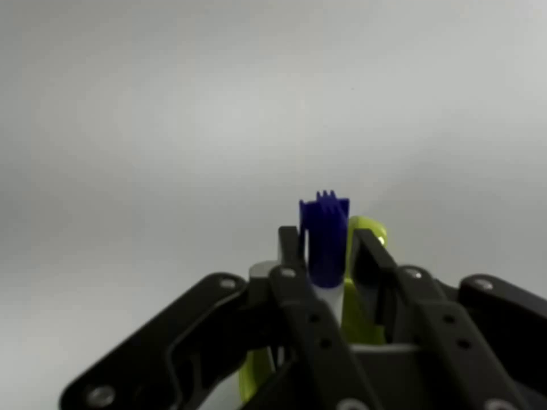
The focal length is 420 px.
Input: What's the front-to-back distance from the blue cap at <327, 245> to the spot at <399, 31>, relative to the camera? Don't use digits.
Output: One hundred forty millimetres
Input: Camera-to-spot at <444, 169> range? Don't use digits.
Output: Two hundred ninety-eight millimetres
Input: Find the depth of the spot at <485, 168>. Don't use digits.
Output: Two hundred ninety-nine millimetres
